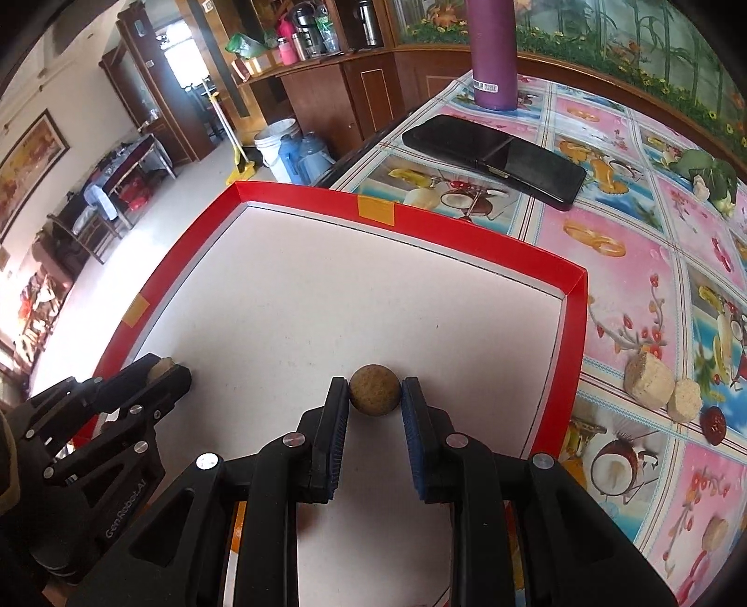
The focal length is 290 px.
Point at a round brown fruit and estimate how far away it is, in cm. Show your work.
Position in the image: (374, 384)
Opposite edges: (375, 364), (375, 416)
Span in the image = 416 - 364 = 52 px
Actual span ≈ 2.2 cm
Distance = focal length * actual span / span in the image = 290 * 2.2 / 52 = 12.3 cm
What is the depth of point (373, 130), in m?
1.238
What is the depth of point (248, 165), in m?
1.861
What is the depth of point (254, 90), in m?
1.326
